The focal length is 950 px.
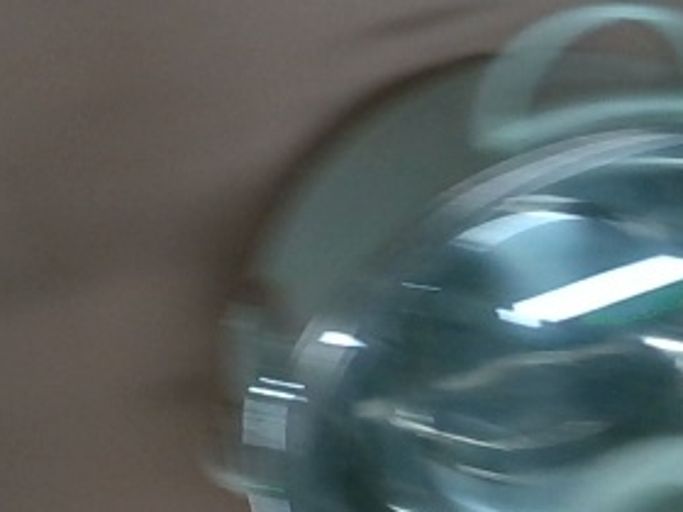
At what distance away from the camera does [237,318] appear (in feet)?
1.432

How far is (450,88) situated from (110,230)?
16.0 cm

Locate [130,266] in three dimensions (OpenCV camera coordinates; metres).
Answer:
(-0.096, 0.005, 0.420)

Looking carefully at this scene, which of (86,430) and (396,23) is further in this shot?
(86,430)

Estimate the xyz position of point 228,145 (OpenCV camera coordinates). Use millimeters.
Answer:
(-50, -48, 406)

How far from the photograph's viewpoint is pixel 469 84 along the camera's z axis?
1.348 ft

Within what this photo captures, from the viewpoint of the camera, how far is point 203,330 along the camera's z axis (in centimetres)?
43.7

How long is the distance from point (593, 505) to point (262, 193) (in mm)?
190

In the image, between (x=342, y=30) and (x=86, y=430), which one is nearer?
(x=342, y=30)

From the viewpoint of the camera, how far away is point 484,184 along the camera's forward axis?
306mm

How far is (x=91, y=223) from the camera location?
0.410 m

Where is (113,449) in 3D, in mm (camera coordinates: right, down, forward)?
(-112, 95, 455)

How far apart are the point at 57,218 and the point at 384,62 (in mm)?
158

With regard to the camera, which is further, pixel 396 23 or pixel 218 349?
pixel 218 349

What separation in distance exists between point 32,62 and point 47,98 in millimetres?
17

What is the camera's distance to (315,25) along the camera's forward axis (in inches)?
15.42

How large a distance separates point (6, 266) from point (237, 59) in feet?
0.462

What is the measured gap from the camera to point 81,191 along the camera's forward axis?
1.327 feet

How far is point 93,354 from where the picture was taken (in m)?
0.434

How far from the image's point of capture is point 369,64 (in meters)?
0.401
